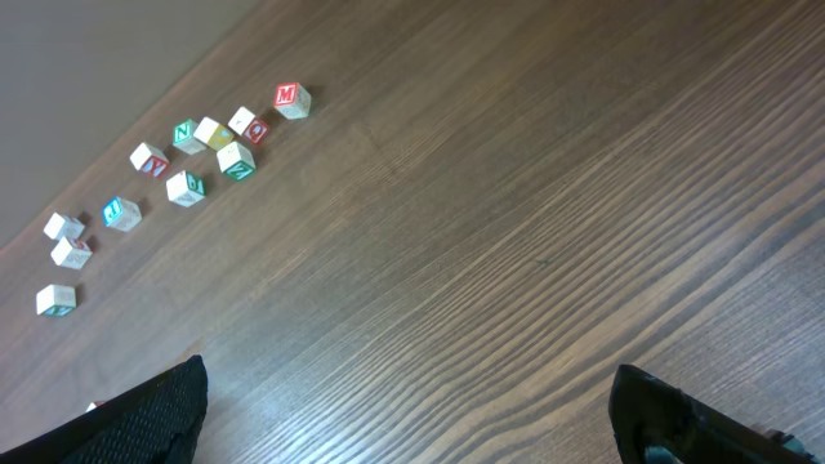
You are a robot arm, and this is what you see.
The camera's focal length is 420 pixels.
To tow the numbered block near (x=293, y=98) farther from the pale wooden cube near (x=65, y=226), which way should the robot drag it, right or left?
Right
In a frame centered on the numbered block near (x=293, y=98) with image x pointing right, is the x coordinate of the pale wooden cube near (x=65, y=226) negative or positive?
Negative
With a gradient filter shading the lower part of the frame, which of the numbered block near (x=293, y=98) or the pale wooden cube near (x=65, y=226) receives heavier shading?
The pale wooden cube
